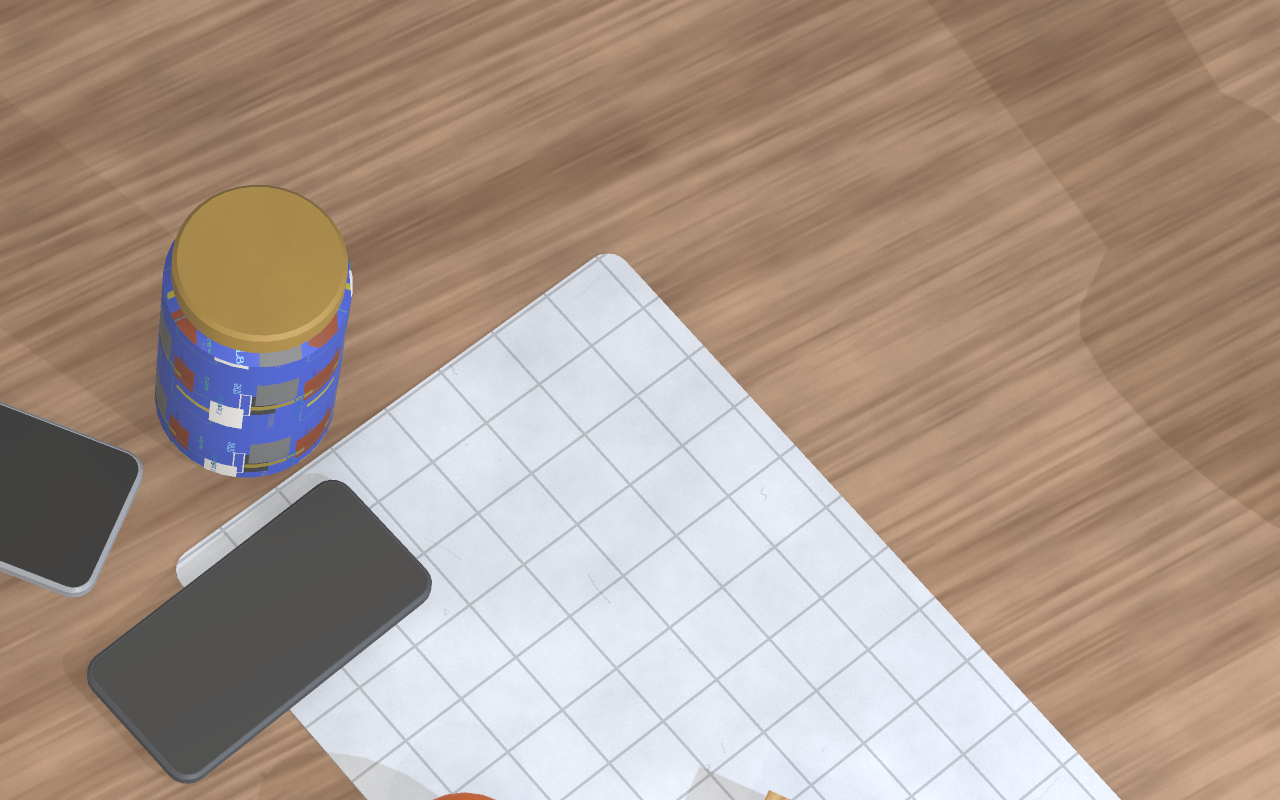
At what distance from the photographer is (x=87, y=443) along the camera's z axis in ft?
6.54

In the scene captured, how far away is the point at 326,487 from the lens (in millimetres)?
1999

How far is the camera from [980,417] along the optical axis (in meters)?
2.07

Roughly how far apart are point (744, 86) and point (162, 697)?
0.42m

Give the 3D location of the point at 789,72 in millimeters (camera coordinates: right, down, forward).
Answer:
(71, -156, 2132)

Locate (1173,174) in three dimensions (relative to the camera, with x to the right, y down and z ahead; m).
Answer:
(0.254, -0.107, 2.135)

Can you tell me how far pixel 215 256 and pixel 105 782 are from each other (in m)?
0.23

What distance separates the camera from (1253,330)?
82.84 inches

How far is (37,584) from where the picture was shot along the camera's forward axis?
196.9 centimetres

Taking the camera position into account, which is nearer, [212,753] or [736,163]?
[212,753]

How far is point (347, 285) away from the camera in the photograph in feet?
6.29

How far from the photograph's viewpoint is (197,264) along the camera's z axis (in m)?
1.89

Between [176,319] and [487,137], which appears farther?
[487,137]

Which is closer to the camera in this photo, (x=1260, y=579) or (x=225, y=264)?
(x=225, y=264)

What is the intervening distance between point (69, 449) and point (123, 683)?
0.11 m

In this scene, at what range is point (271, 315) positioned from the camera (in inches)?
74.26

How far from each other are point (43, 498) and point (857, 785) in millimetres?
381
